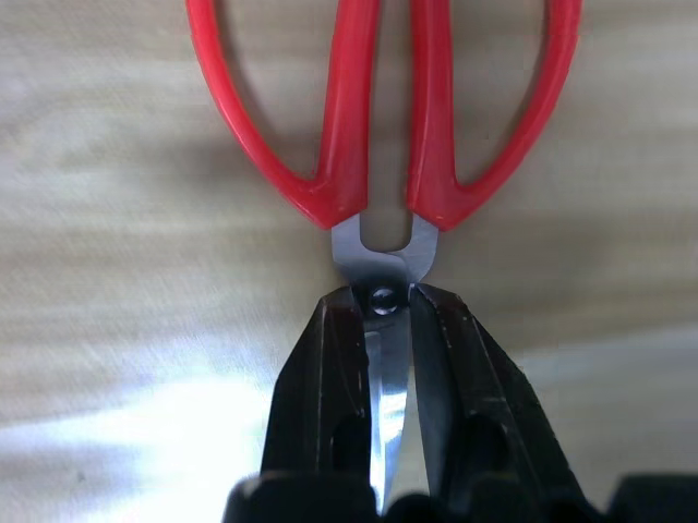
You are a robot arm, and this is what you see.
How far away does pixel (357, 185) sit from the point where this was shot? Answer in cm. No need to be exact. 10 cm.
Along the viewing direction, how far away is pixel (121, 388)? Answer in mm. 109 mm.
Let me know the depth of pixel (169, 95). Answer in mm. 97 mm.
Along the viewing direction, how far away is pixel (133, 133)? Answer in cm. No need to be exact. 10 cm.
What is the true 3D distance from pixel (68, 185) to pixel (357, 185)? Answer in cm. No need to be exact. 7 cm.
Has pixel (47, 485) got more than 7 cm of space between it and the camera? Yes.
